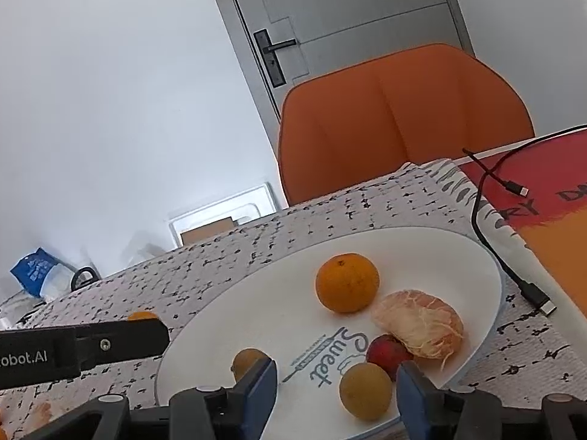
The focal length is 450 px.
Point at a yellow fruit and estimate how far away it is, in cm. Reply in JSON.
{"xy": [346, 280], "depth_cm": 29.2}
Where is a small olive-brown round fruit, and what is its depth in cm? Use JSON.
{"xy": [367, 384], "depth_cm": 20.4}
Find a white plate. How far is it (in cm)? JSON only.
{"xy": [272, 310], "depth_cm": 32.3}
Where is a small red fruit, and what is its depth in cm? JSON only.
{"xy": [387, 352], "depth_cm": 22.0}
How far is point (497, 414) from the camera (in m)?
0.083
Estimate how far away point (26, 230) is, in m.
1.847
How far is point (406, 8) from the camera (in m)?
1.548
